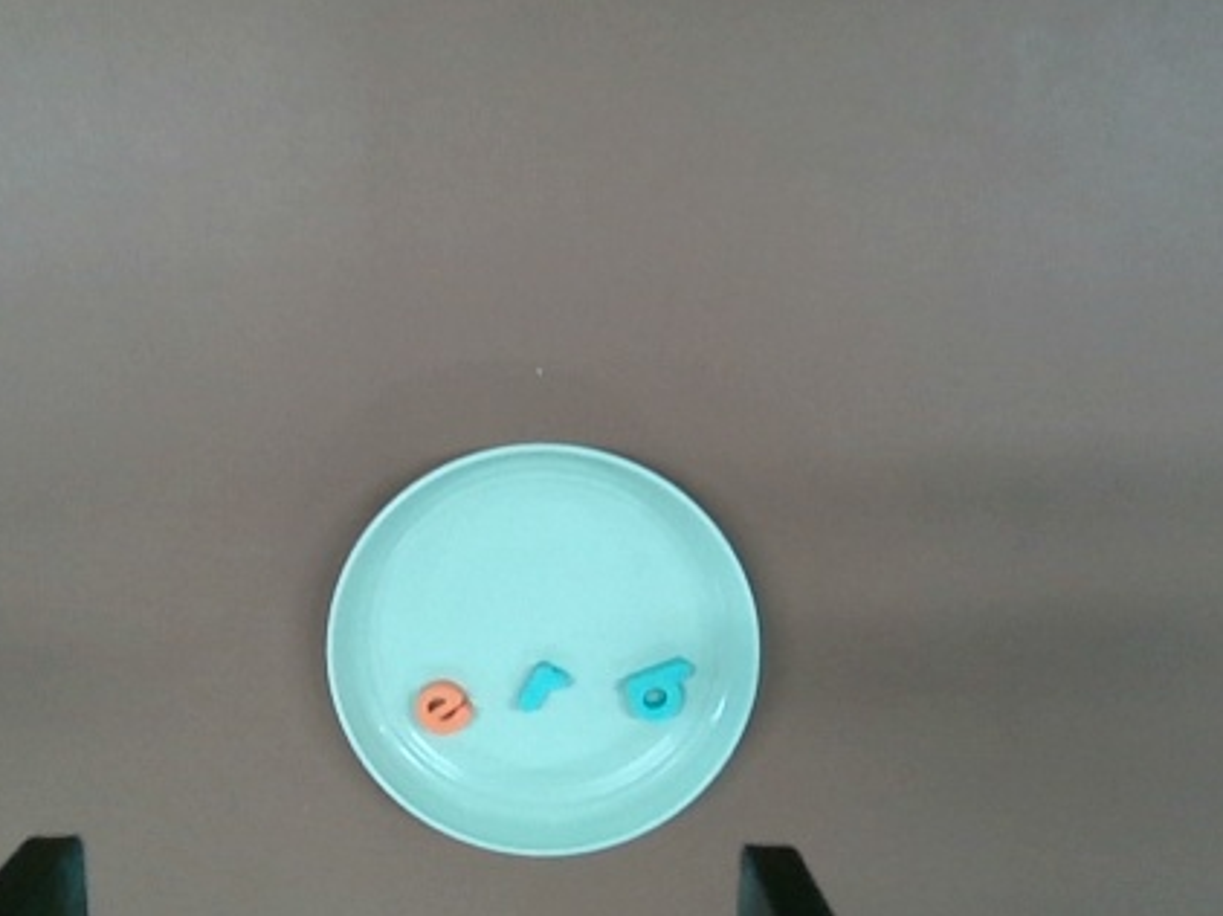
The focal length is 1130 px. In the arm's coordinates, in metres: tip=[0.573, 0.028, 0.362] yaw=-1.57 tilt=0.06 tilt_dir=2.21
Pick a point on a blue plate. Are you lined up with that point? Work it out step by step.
Blue plate: pixel (543, 630)
Going straight down, the gripper lands at: (505, 472)
Error right in the image ≈ 0.017 m
Error up in the image ≈ -0.076 m
Image right, in the arm's axes = (cos(yaw), sin(yaw)) = (cos(-1.57), sin(-1.57)) = (0.001, -1.000)
Image up, in the arm's axes = (-sin(yaw), cos(yaw)) = (1.000, 0.001)
Move = error right * image right + error up * image up = 0.017 * (0.001, -1.000) + (-0.076) * (1.000, 0.001) = (-0.076, -0.017) m
Goal = tip + move = (0.573, 0.028) + (-0.076, -0.017) = (0.497, 0.011) m
Length of the move = sqrt((-0.076)^2 + (-0.017)^2) = 0.078 m
Lined up (within 0.02 m)? 0.078 >= 0.02, so no
